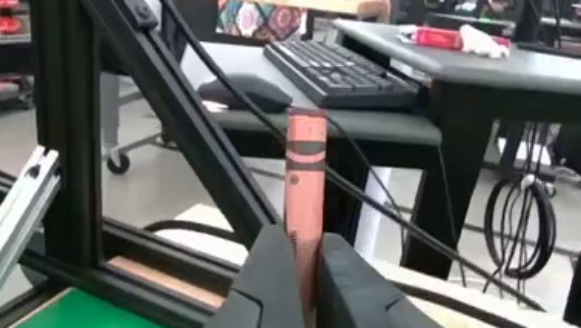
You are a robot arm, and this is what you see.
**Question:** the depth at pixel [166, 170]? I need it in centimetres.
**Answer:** around 242.9 cm

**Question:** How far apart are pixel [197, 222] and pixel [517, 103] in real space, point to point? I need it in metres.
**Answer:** around 0.434 m

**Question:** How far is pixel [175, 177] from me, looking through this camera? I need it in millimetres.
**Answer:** around 2342 mm

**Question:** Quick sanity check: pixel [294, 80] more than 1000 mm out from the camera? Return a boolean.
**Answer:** false

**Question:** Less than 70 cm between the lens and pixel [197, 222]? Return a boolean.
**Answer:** true

